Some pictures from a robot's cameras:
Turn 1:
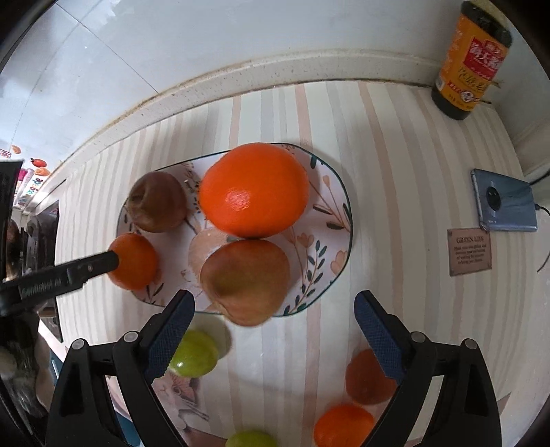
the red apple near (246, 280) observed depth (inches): 5.2
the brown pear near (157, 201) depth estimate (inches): 6.8
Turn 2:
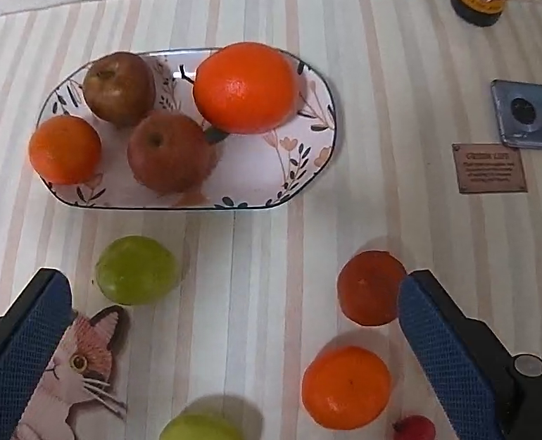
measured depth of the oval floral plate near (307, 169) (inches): 13.7
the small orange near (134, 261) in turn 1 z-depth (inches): 7.2
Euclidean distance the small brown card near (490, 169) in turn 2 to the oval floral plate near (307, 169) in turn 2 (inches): 6.8
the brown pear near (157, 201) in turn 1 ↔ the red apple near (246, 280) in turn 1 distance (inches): 4.5
